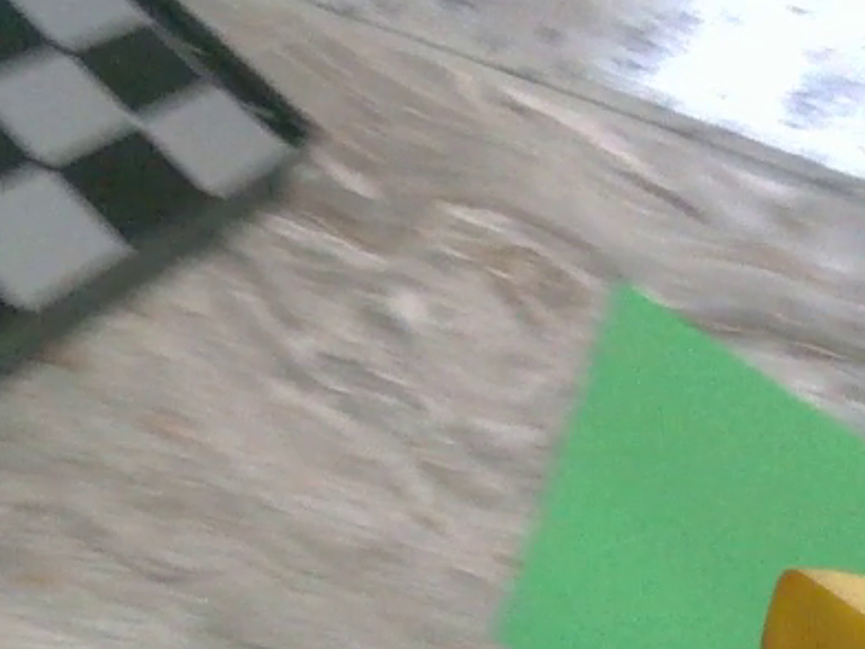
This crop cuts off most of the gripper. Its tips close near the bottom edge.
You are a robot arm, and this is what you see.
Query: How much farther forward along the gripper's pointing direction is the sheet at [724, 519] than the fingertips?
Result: 21.3 centimeters.
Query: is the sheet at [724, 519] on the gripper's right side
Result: Yep.
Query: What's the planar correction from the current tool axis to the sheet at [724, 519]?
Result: 16.5 centimeters to the right and 16.4 centimeters down.
